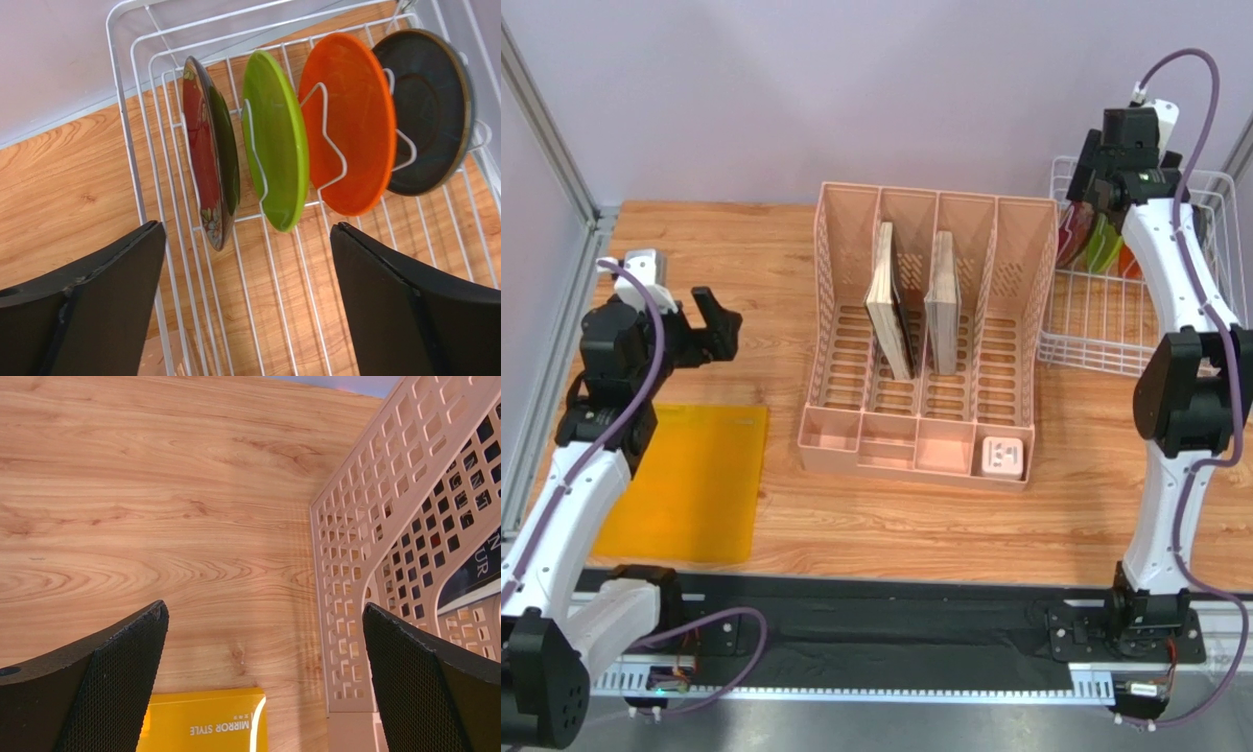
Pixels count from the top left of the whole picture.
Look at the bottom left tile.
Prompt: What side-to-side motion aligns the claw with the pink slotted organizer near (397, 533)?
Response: Right: 9.6 centimetres

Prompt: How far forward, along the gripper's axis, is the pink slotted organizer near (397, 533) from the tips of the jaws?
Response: 9.6 centimetres

